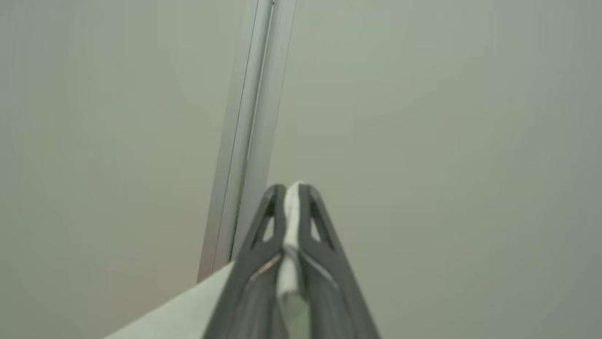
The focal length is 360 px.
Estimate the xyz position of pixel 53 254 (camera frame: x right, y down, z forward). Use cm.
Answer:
(-33.7, 11.6, 47.1)

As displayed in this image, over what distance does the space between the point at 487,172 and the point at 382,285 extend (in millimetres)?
186

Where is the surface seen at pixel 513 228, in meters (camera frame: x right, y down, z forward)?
(0.252, 0.070, 0.421)

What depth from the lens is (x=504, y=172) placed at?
0.430 m

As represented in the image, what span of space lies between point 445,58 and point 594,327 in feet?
1.189

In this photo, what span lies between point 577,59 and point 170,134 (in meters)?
0.526

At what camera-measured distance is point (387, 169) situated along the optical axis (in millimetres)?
444

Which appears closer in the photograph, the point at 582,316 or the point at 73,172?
the point at 582,316

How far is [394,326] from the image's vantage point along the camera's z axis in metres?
0.421

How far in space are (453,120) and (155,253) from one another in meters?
0.415

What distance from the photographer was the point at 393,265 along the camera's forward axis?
0.429 m

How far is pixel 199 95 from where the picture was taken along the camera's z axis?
0.479 meters

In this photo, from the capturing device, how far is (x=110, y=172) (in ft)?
1.567

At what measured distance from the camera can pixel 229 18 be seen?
48.8cm

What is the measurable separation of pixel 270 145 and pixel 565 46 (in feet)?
1.272

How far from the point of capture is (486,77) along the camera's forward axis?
446mm

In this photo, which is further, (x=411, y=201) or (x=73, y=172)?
(x=73, y=172)

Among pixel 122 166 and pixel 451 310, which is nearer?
pixel 451 310

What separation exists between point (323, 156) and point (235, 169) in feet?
0.383

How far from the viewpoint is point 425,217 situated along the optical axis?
1.419 feet

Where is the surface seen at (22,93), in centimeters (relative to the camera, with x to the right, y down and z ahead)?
(-40.4, -11.1, 50.3)
